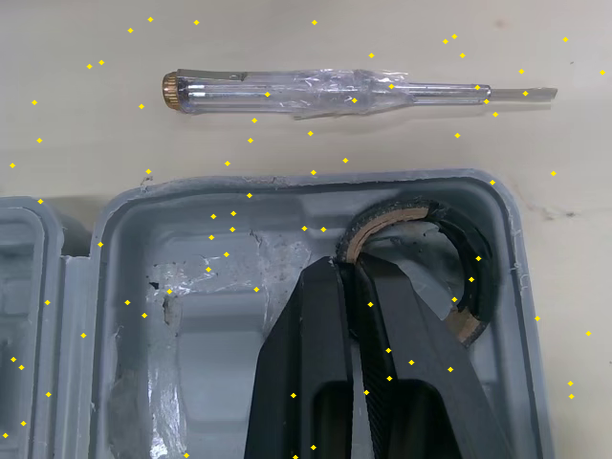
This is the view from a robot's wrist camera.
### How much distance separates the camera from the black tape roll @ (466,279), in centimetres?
approximately 9.8 centimeters

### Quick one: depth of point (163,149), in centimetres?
approximately 13.2 centimeters

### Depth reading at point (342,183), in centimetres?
approximately 10.0 centimeters

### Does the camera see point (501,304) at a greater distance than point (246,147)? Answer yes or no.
no

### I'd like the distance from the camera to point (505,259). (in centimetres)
approximately 9.7 centimeters

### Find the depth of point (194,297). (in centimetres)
approximately 11.4 centimeters

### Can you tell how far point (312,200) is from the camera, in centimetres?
approximately 10.6 centimeters

